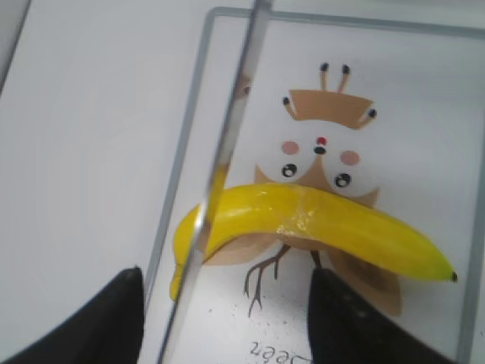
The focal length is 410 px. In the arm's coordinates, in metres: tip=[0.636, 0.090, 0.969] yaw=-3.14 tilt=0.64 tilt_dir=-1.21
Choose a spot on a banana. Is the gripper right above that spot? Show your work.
Banana: pixel (288, 210)
Spot straight below the gripper: (286, 296)
Gap right in the image ≈ 0.007 m
Gap up in the image ≈ 0.054 m
Image right, in the arm's axes = (cos(yaw), sin(yaw)) = (cos(-3.14), sin(-3.14)) = (-1.000, -0.002)
Image up, in the arm's axes = (-sin(yaw), cos(yaw)) = (0.002, -1.000)
Move = gap right * image right + gap up * image up = 0.007 * (-1.000, -0.002) + 0.054 * (0.002, -1.000) = (-0.007, -0.054) m
Target = tip + move = (0.636, 0.090) + (-0.007, -0.054) = (0.629, 0.036) m
Distance to move = sqrt((-0.007)^2 + (-0.054)^2) = 0.054 m
Lined up (within 0.02 m)? 0.054 >= 0.02, so no
